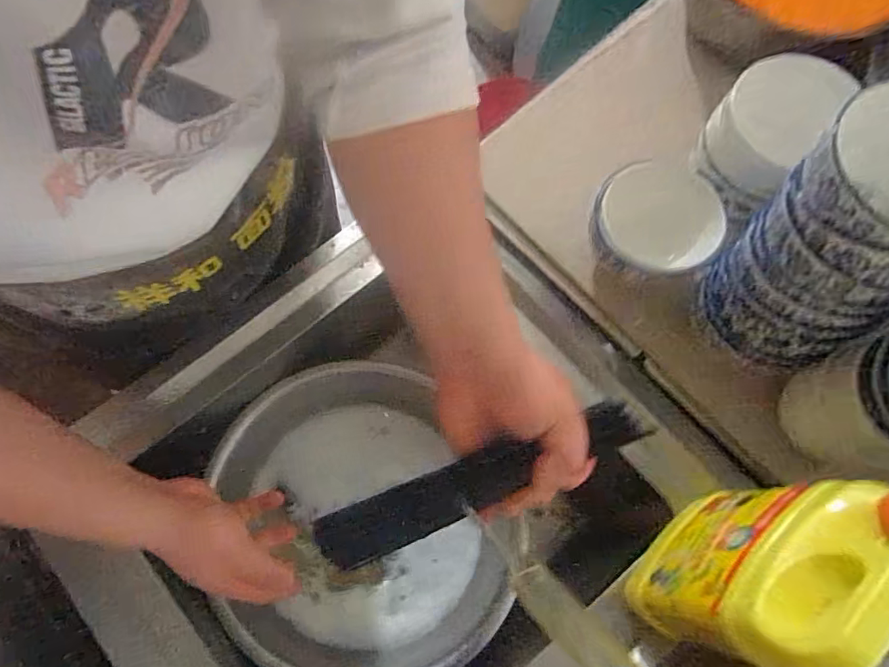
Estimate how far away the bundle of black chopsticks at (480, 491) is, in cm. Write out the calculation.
Opposite edges: (319, 551), (630, 414)
Physical span ≈ 23.9 cm
Span in the image = sqrt((630 - 319)^2 + (551 - 414)^2) = 340 px
Focal length ≈ 520 px
Depth = focal length * physical span / span in the image = 520 * 23.9 / 340 = 36.6 cm
